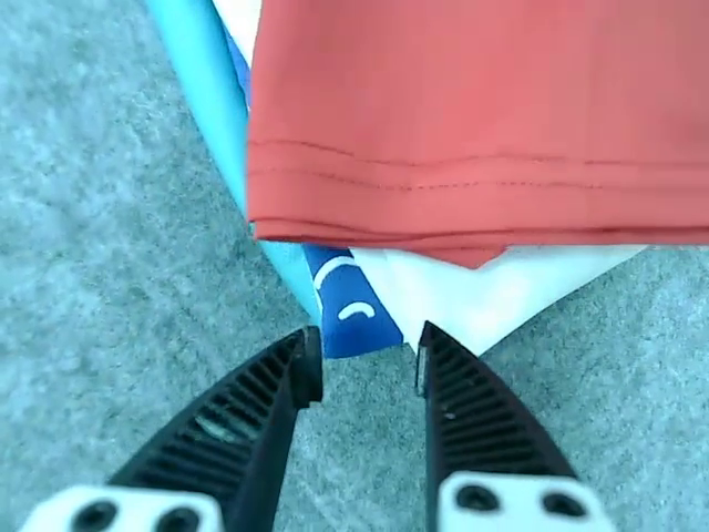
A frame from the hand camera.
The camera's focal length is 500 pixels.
**Report the depth value at the surface at (660, 307). Roughly is fine.**
22 centimetres

**What is the distance between the camera and the surface at (497, 459)? Roughly is fine.**
9 centimetres

**Tell me the distance between the camera and the surface at (336, 256). Roughly is fine.**
15 centimetres

**How far does the surface at (106, 100) lie from the point of view of this shot? Roughly is fine.**
18 centimetres

